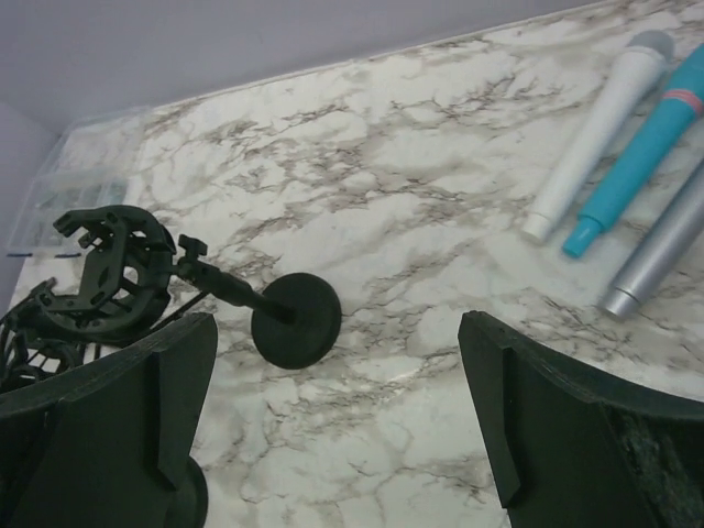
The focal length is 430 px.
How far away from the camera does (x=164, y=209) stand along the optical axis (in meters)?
0.640

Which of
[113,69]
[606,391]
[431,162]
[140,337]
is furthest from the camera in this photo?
[113,69]

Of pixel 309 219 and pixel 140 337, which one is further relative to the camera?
pixel 309 219

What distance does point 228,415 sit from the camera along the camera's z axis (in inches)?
19.18

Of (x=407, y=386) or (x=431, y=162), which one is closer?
(x=407, y=386)

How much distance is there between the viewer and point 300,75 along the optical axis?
62.9 cm

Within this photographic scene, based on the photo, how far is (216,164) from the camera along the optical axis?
2.071 feet

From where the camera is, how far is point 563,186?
1.331 ft

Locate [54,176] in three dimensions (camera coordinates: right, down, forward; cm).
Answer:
(-53.7, -16.1, 76.4)

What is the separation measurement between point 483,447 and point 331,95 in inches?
18.60

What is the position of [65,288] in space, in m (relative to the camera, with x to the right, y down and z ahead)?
(-0.450, 0.035, 0.664)

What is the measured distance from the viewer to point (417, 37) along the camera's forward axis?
1.855 feet

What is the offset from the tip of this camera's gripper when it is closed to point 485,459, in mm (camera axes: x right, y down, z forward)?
(122, 151, 230)

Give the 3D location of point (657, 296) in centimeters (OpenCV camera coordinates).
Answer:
(26.3, 2.6, 37.2)

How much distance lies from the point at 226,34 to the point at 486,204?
0.429m

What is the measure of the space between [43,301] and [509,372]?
32.7 cm

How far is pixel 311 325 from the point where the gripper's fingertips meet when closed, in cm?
32.6

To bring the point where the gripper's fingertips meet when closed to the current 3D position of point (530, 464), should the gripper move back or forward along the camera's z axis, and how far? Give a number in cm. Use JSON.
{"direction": "back", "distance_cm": 5.7}

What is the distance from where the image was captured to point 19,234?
0.704 m

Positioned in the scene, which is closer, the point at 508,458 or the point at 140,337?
the point at 508,458

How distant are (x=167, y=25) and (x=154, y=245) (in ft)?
1.357

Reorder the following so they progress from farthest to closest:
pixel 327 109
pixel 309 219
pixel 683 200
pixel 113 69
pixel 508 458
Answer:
pixel 113 69
pixel 327 109
pixel 309 219
pixel 683 200
pixel 508 458

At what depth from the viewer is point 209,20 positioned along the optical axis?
572 mm

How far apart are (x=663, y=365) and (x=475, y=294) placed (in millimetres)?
165

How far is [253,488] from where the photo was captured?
0.448m

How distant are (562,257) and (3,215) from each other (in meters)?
0.878

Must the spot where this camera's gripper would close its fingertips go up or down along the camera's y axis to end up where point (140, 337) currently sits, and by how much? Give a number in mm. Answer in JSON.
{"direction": "down", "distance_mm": 35}
